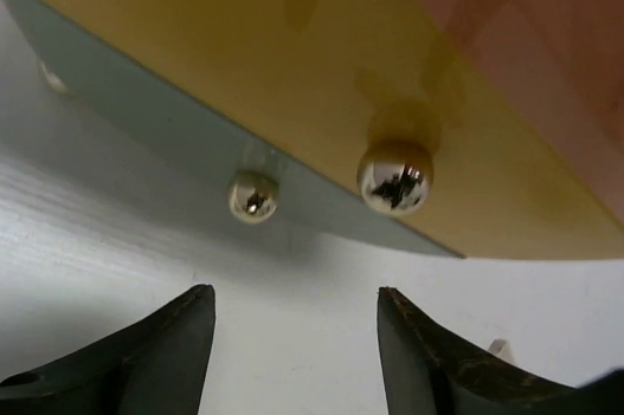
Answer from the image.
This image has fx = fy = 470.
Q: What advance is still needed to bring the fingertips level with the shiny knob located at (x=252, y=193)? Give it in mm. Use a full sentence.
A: The fingertips would draw level with the shiny knob located at (x=252, y=193) after a forward move of 57 millimetres.
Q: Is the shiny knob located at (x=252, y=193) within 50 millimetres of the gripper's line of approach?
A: Yes.
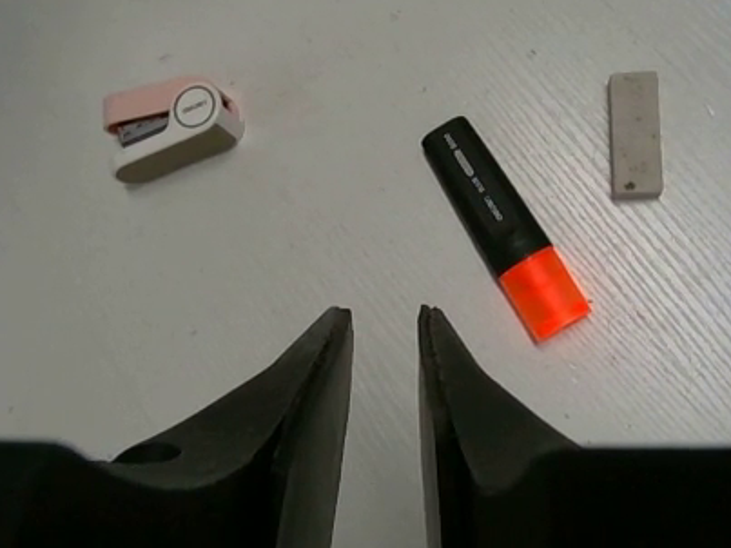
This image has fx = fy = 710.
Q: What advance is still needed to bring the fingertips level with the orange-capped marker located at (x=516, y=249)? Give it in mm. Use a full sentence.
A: The fingertips would draw level with the orange-capped marker located at (x=516, y=249) after a forward move of 107 millimetres.
